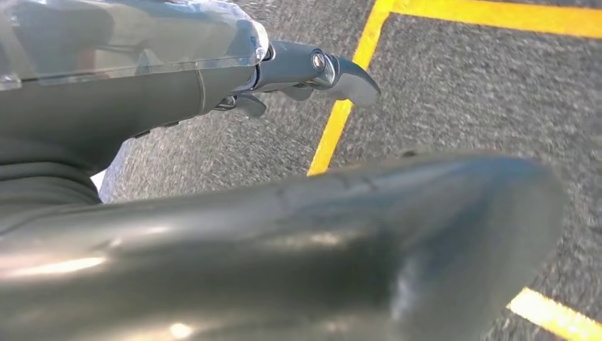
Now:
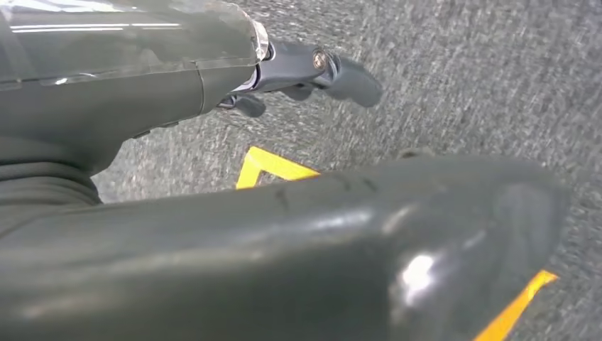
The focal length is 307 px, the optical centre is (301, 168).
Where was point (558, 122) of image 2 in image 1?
out of view
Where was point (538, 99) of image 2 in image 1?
out of view
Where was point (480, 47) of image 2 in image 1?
out of view
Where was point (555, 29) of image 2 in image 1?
out of view
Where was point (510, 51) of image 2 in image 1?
out of view
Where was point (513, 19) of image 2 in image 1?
out of view
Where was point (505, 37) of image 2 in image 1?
out of view
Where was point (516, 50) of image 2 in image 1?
out of view
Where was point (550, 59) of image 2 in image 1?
out of view
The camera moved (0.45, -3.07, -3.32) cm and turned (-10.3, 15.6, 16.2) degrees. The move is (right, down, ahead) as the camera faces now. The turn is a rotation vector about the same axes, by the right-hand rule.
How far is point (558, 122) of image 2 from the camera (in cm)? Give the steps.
In image 1: out of view, so can't triangulate
Depth by eye: about 37.2 cm
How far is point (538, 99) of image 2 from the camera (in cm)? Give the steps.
In image 1: out of view, so can't triangulate
Depth by eye: about 37.2 cm
